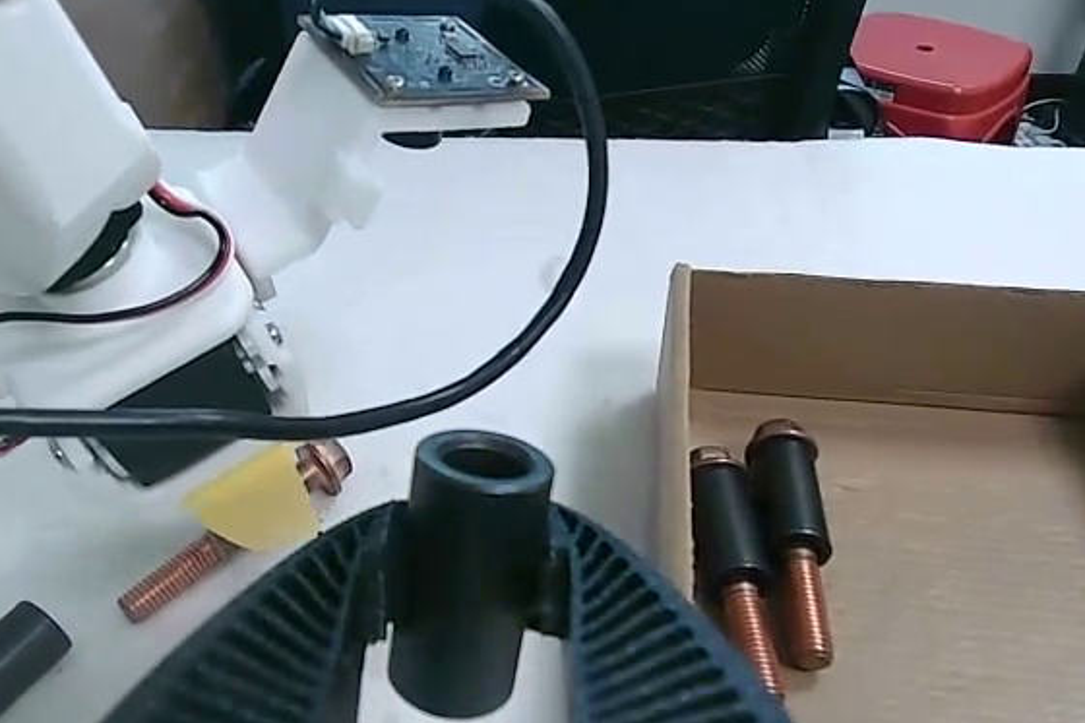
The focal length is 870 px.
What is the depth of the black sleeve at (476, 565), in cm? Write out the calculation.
True size ≈ 4.5 cm
Edge pixels: (476, 431), (476, 718)
Size in the image = 718 − 431 = 287 px
Depth = focal length × true size ÷ size in the image = 870 × 4.5 ÷ 287 = 13.6 cm
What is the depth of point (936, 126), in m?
1.663
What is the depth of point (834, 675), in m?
0.237
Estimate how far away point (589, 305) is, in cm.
36.4
